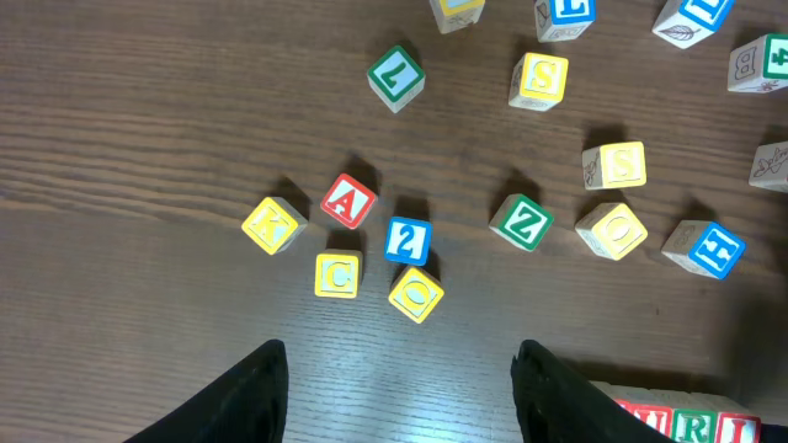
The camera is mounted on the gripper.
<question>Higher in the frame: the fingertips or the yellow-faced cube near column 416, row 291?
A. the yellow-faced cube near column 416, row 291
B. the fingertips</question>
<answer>A.</answer>
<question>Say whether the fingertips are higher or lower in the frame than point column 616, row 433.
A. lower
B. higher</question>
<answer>B.</answer>
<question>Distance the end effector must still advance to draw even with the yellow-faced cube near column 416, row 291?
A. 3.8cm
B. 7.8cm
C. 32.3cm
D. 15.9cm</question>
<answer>D.</answer>
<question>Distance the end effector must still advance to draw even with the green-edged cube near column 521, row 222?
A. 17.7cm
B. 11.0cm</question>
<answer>A.</answer>
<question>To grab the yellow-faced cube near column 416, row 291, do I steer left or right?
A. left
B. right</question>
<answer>B.</answer>
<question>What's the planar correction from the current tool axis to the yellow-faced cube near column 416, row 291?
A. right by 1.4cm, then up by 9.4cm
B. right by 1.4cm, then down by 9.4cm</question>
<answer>B.</answer>
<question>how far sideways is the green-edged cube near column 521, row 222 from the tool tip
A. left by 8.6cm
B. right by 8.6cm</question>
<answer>B.</answer>
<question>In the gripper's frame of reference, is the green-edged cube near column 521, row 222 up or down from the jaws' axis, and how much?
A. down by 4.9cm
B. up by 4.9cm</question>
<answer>A.</answer>
